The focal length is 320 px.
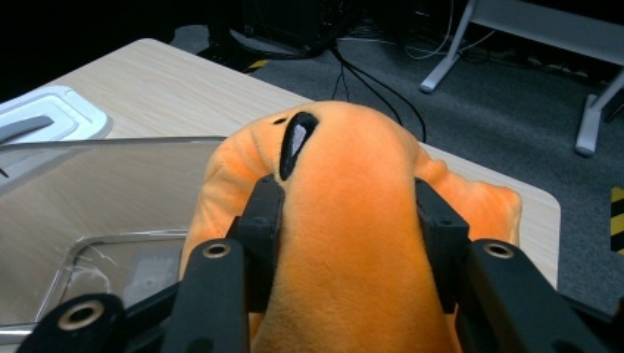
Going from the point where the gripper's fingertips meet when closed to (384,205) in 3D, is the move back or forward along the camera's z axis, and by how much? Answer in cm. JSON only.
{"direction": "back", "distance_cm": 2.9}

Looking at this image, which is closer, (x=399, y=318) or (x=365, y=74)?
(x=399, y=318)

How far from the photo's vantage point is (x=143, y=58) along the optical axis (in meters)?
0.616

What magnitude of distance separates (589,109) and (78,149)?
207.1cm

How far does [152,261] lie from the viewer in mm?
349

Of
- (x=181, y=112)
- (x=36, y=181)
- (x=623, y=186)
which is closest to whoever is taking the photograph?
(x=36, y=181)

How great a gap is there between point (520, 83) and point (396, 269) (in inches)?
84.49

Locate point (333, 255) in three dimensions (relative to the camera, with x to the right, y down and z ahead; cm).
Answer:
(0.5, 1.9, 7.7)

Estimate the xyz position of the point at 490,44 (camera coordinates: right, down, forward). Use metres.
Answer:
(1.110, -0.813, 1.965)

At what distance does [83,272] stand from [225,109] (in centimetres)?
30.2

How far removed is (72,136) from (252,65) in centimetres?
142.8

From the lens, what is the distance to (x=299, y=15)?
173.5 cm

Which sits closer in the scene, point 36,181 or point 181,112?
point 36,181

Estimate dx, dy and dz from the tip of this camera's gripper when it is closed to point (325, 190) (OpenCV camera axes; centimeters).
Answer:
(-0.5, -0.3, -2.7)

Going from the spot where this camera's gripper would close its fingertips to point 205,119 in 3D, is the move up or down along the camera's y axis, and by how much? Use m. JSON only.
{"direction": "up", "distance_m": 0.096}

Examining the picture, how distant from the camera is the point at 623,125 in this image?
1.571 metres

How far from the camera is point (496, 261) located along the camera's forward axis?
65mm

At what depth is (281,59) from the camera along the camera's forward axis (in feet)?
6.038

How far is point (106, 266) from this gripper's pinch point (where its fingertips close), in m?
0.338

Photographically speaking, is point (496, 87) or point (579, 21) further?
point (496, 87)

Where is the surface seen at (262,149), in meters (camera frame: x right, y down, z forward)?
(-0.018, -0.010, 0.116)

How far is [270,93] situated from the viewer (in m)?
0.560

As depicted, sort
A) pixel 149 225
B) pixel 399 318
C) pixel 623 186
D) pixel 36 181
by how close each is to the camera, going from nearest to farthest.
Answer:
pixel 399 318 → pixel 36 181 → pixel 149 225 → pixel 623 186

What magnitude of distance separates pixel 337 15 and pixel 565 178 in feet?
4.790

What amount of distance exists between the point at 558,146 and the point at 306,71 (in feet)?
4.199

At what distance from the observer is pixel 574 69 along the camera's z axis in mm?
1851

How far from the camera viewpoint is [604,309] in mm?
971
